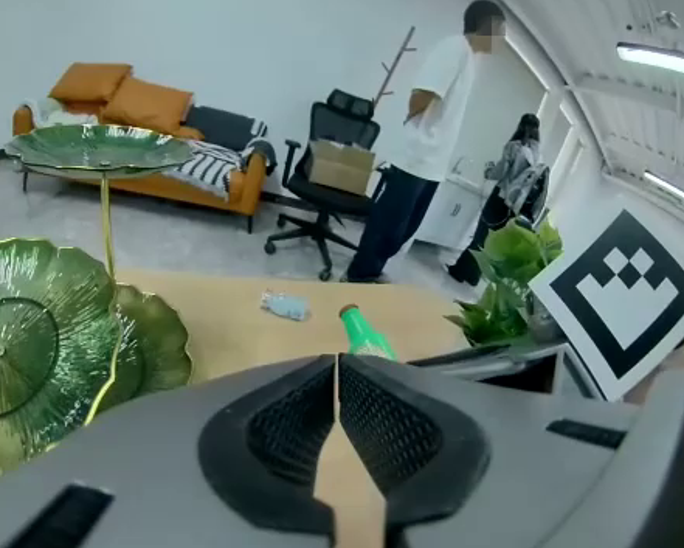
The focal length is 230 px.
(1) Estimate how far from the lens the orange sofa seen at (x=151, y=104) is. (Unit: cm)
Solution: 103.2 cm
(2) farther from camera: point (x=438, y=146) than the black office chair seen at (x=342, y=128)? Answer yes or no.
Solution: No
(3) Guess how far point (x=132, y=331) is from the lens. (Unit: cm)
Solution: 26.2 cm
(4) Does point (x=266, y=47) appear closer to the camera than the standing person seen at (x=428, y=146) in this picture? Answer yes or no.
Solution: No
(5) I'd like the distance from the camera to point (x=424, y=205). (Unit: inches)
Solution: 43.4 in
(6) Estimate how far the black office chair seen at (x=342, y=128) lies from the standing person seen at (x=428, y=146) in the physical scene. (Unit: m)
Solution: 0.875 m
